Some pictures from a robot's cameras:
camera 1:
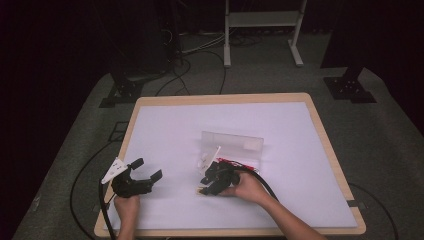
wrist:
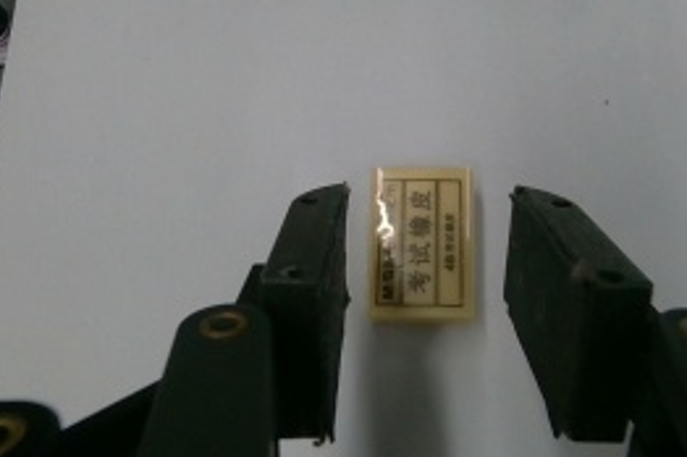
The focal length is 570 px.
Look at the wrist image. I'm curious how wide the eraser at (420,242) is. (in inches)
0.8
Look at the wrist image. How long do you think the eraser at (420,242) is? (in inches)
1.3
